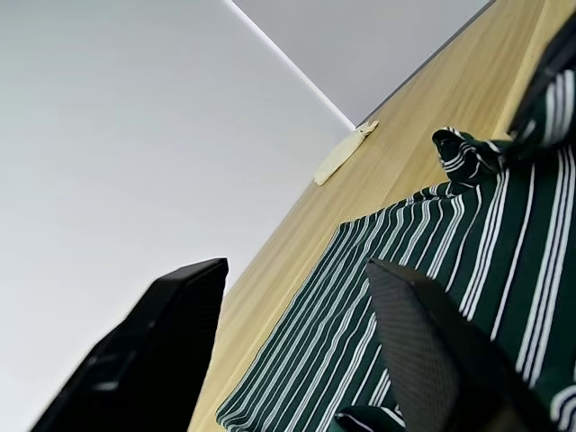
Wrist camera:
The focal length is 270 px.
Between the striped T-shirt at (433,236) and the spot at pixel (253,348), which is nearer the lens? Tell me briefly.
The nearer one is the striped T-shirt at (433,236).
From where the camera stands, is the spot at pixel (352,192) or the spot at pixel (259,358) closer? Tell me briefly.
Going with the spot at pixel (259,358).
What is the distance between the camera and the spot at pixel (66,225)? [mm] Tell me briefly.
The depth is 590mm.
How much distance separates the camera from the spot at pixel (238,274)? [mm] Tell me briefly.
It's 746mm away.
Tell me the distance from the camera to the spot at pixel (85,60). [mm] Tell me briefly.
The camera is 656mm from the spot at pixel (85,60).
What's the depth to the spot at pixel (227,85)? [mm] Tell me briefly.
The depth is 785mm.
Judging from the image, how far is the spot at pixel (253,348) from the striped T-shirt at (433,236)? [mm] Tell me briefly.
I get 300mm.
